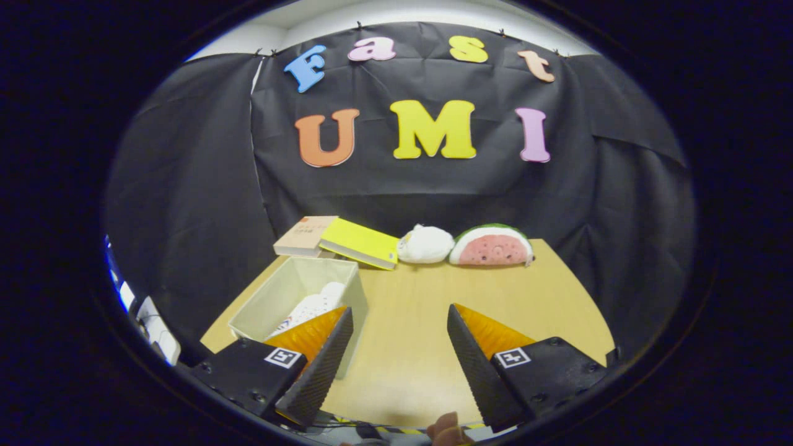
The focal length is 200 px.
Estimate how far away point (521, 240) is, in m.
0.530
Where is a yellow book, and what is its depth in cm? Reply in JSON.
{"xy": [360, 243], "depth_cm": 59.2}
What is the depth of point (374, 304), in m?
0.447
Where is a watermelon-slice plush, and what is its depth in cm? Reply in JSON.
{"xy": [492, 246], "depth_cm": 55.0}
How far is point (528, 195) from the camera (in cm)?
69.6
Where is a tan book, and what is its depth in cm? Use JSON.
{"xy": [305, 235], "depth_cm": 56.6}
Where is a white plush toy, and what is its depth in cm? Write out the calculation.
Position in the image: (425, 243)
Edges: (398, 241), (452, 249)
Size in pixels = sqrt((452 - 398)^2 + (249 - 241)^2) = 55 px
Actual size ≈ 16.7 cm
Distance from the camera = focal length * actual size / size in pixels = 200 * 16.7 / 55 = 60.7 cm
